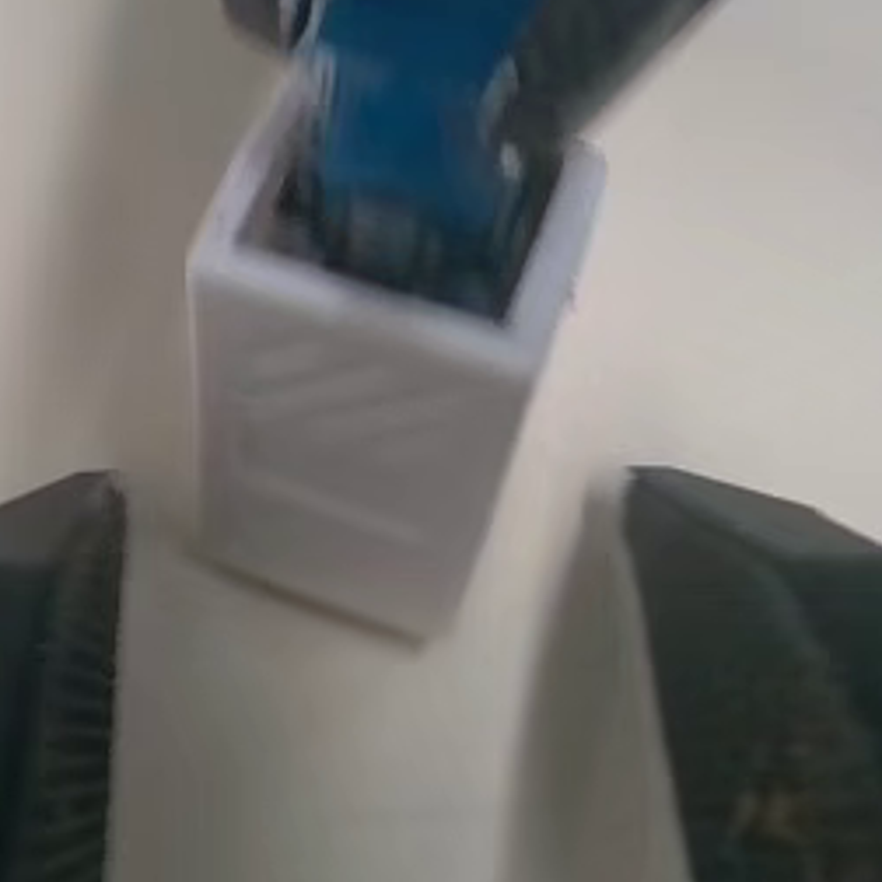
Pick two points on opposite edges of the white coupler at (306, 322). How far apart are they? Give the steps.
Real span ≈ 2.0 cm
Edges: (187, 279), (529, 404)
Span in pixels = √((529 − 187)² + (404 − 279)²) = 364 px
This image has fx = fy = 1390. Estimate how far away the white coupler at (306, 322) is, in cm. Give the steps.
Distance from the camera = focal length × real span ÷ span in pixels = 1390 × 2.0 ÷ 364 = 7.6 cm
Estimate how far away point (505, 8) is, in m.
0.067
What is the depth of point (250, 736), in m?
0.098
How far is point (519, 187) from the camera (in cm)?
7.4
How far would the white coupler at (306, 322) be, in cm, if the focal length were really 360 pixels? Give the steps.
Distance from the camera = focal length × real span ÷ span in pixels = 360 × 2.0 ÷ 364 = 2.0 cm
